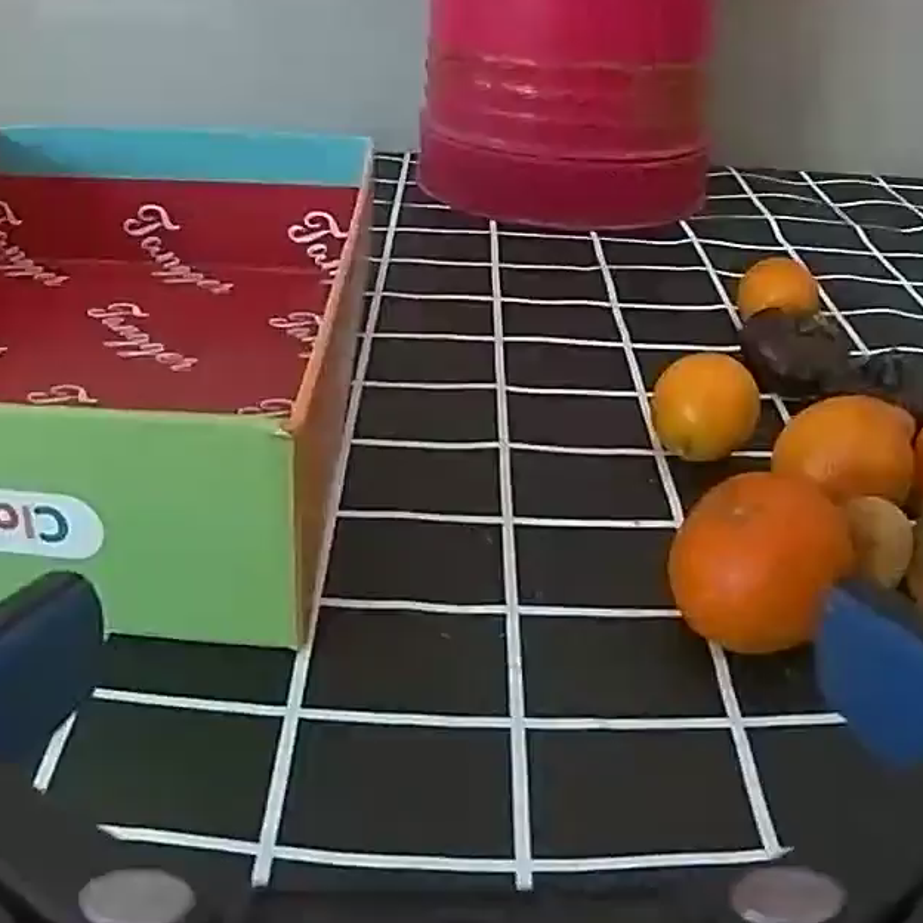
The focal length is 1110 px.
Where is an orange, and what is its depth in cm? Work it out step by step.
Position in the image: (759, 550)
Edge pixels: (711, 641), (803, 482)
Size in pixels = sqrt((803 - 711)**2 + (641 - 482)**2) = 184 px
Physical size ~ 4.1 cm
Depth = focal length * physical size / size in pixels = 1110 * 4.1 / 184 = 24.7 cm
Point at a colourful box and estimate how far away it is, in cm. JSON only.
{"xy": [77, 351], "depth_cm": 37.0}
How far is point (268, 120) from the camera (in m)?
0.661
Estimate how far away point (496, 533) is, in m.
0.289
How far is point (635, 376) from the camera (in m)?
0.382
